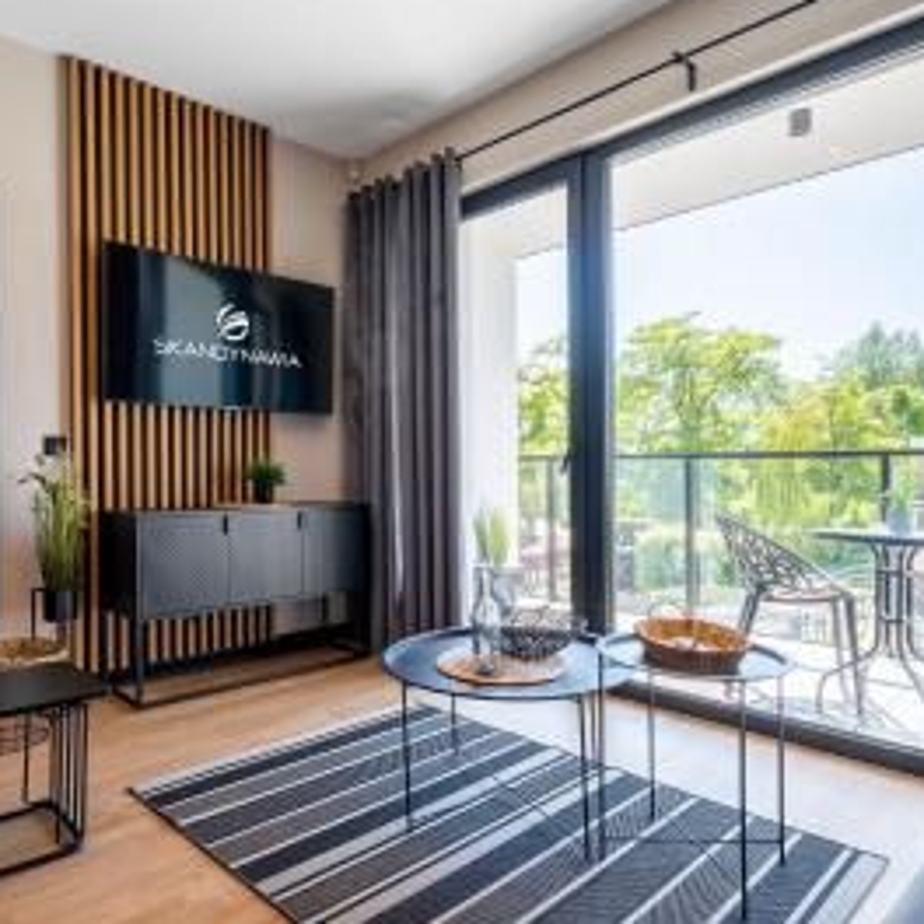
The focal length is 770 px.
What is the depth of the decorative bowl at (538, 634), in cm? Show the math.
Edges: (497, 632), (580, 632)
True size ≈ 22.5 cm
Size in pixels = 580 - 497 = 83 px
Depth = focal length * true size / size in pixels = 770 * 22.5 / 83 = 208.7 cm
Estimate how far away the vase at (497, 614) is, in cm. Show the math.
Edges: (495, 565), (492, 656)
True size ≈ 25.5 cm
Size in pixels = sqrt((495 - 492)^2 + (656 - 565)^2) = 91 px
Depth = focal length * true size / size in pixels = 770 * 25.5 / 91 = 215.8 cm
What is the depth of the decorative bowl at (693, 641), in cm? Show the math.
Edges: (635, 634), (746, 652)
True size ≈ 27.2 cm
Size in pixels = sqrt((746 - 635)^2 + (652 - 634)^2) = 112 px
Depth = focal length * true size / size in pixels = 770 * 27.2 / 112 = 187.0 cm
